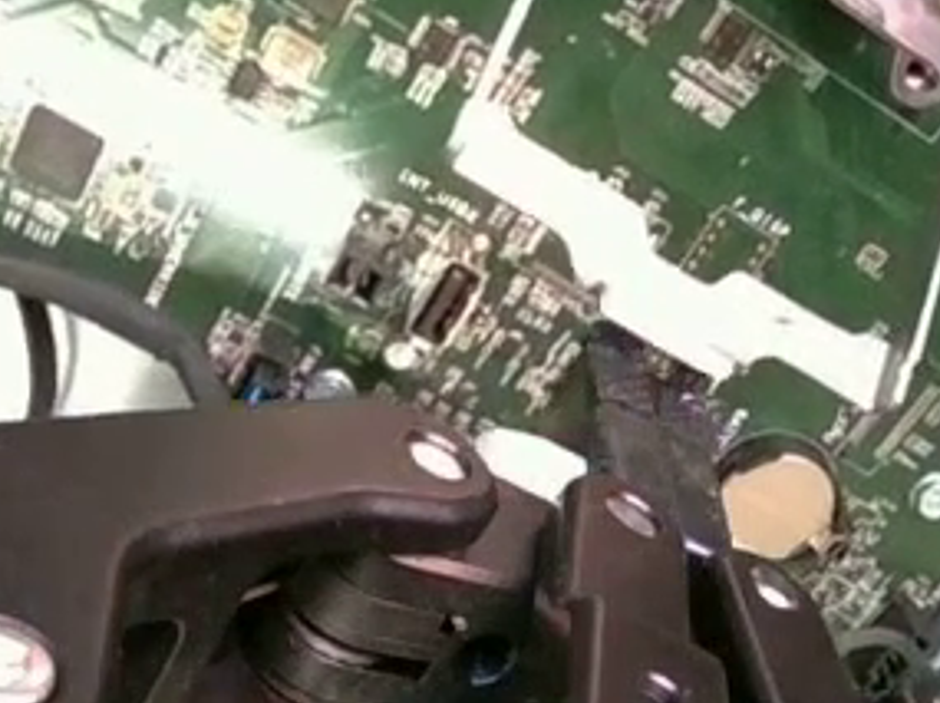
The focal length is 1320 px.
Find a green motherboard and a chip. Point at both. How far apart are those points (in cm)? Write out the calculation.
Green motherboard: pixel (173, 61), depth: about 18.2 cm
Chip: pixel (54, 153), depth: about 18.8 cm
Gap in the image plane: about 2.2 cm
Depth gap = 18.8 - 18.2 = 0.6 cm
Straight-line distance = sqrt(gap in the image plane^2 + depth gap^2) = sqrt(2.2^2 + 0.6^2) = 2.3 cm
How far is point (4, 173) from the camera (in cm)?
19.0
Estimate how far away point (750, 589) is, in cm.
12.8
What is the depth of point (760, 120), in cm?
18.7
